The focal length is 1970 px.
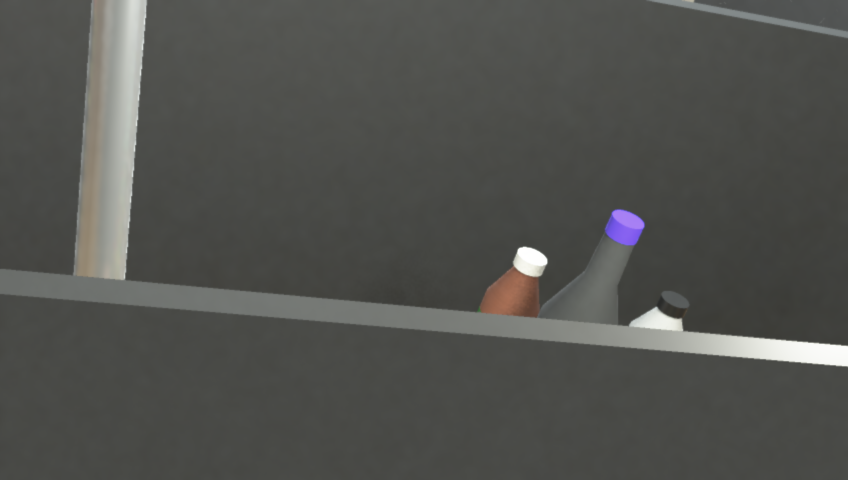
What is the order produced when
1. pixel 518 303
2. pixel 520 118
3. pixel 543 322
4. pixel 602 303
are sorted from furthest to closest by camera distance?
pixel 520 118 > pixel 518 303 > pixel 602 303 > pixel 543 322

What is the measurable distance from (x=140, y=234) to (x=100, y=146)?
613 millimetres

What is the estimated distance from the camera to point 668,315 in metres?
1.965

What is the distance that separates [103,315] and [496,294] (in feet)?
3.393

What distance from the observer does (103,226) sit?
158.2cm

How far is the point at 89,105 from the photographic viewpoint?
154.6cm

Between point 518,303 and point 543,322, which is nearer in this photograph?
point 543,322

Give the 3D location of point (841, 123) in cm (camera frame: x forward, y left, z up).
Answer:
(244.0, -51.7, 14.4)

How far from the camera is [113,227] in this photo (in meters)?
1.585

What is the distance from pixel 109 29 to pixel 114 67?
0.031 meters

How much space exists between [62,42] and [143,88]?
0.106m

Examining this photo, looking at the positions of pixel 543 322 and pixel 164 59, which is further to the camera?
pixel 164 59

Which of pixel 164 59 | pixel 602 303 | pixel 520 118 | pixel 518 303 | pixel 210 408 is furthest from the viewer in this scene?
pixel 520 118

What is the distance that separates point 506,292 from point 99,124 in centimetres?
50.3

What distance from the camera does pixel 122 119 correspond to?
154.7cm

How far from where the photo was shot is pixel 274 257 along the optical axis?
88.37 inches

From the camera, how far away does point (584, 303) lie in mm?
1752

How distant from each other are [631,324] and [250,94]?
0.477 m

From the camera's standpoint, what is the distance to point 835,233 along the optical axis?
2.547 meters

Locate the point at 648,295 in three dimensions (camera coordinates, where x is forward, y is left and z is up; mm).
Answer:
(2490, -284, -70)

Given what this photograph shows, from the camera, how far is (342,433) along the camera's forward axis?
0.983m

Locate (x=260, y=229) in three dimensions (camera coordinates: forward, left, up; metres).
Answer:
(2.215, 0.184, 0.012)

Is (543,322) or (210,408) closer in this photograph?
(210,408)
